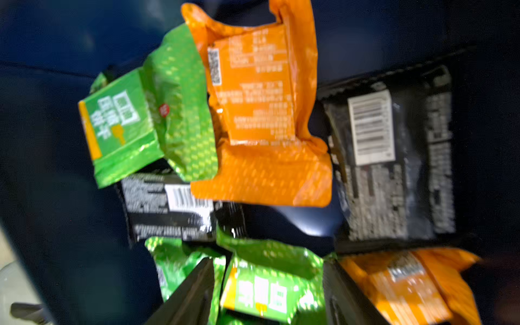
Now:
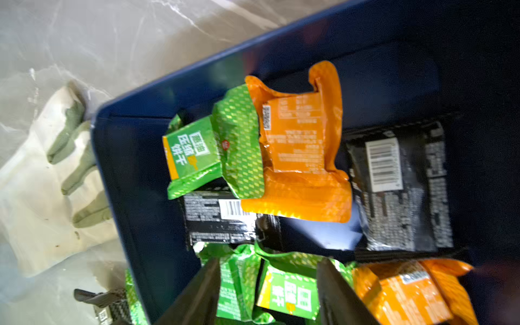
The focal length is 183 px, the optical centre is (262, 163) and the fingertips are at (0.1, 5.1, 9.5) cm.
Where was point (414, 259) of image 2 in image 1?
[406, 249]
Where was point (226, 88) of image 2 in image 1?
[162, 32]
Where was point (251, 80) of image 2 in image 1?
[190, 12]
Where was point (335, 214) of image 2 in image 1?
[311, 196]
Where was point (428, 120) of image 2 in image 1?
[431, 62]
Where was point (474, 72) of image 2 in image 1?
out of view
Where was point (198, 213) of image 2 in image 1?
[140, 202]
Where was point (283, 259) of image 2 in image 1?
[255, 250]
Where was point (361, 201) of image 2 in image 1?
[341, 178]
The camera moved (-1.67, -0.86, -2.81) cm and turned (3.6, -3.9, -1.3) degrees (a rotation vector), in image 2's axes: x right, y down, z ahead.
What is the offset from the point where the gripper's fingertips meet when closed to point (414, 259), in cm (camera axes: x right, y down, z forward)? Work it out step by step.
Same point in image 1: (406, 249)
Lens distortion: small
With the camera's turn undone = (406, 249) rotated by (-3.6, 3.9, 1.3) degrees = (431, 273)
Disparity in x = 431 - 414 = 17 px
Pixels from centre = 431 - 262 = 169 px
Depth = (focal length · move right - pixels from centre · move ahead) / disparity = (183 · (-1.67) - 169 · (-2.81)) / 17 = (-305.61 - (-474.89)) / 17 = 169.28 / 17 = 10.0 cm
Right of the camera ≈ 8.4 cm
Down from the camera ≈ 4.9 cm
From the fingertips = (right, down, depth) - fingertips = (8.4, 4.9, 10.0) - (0.1, 5.1, 9.5) = (8.3, -0.2, 0.5) cm
Is that point where the fingertips would close? no
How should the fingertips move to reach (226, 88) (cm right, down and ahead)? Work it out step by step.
Same point in image 1: (162, 32)
Lens distortion: small
With the camera's turn undone = (162, 32) rotated by (-3.6, 3.9, 1.3) degrees = (184, 51)
Disparity in x = 184 - 226 = -42 px
Pixels from centre = 184 - 262 = -78 px
Depth = (focal length · move right - pixels from centre · move ahead) / disparity = (183 · (-1.67) - (-78) · (-2.81)) / (-42) = (-305.61 - 219.18) / (-42) = -524.79 / (-42) = 12.5 cm
Right of the camera ≈ -2.5 cm
Down from the camera ≈ -4.7 cm
From the fingertips = (right, down, depth) - fingertips = (-2.5, -4.7, 12.5) - (0.1, 5.1, 9.5) = (-2.6, -9.8, 3.0) cm
Is that point where the fingertips would close? no
